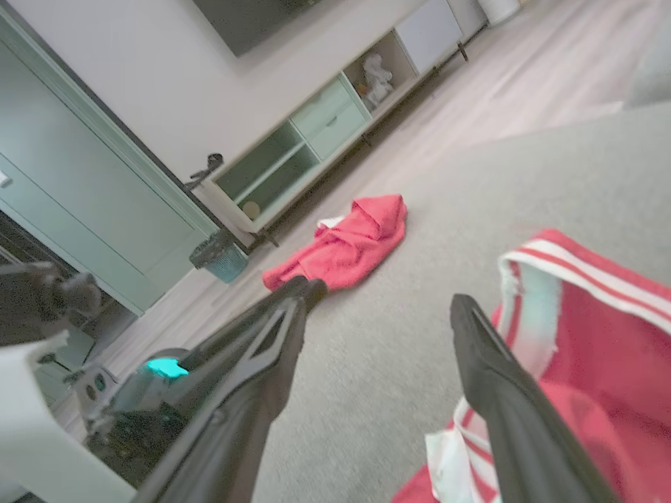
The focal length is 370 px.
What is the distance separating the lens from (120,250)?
2.72 metres

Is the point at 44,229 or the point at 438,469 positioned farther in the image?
the point at 44,229

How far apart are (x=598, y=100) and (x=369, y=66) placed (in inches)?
70.74

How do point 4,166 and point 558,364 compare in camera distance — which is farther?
point 4,166

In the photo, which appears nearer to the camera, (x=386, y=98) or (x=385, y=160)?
(x=385, y=160)

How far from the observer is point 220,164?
2237 mm

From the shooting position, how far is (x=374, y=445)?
0.726 feet

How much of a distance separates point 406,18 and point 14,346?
276.3 centimetres

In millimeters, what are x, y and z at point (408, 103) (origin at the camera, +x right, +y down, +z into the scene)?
(562, -1123, 2815)

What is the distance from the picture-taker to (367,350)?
0.29 meters

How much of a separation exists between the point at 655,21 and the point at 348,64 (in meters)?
1.58

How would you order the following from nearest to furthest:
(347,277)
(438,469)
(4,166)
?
(438,469) < (347,277) < (4,166)

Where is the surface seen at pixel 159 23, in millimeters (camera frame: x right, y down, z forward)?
(-945, -1231, 2123)

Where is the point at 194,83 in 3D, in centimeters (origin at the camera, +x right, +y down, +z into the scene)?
(-79.6, -95.9, 223.0)

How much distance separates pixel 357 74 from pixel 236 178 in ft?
3.72

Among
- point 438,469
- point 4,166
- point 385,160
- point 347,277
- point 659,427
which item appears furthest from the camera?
point 4,166

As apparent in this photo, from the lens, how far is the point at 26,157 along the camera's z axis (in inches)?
96.39

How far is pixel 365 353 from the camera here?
291mm

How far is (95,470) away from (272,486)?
18.4 centimetres

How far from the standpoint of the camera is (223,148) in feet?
7.63

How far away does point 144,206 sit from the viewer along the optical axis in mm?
2737

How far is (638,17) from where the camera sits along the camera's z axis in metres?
1.38

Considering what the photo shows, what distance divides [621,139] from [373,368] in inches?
10.79
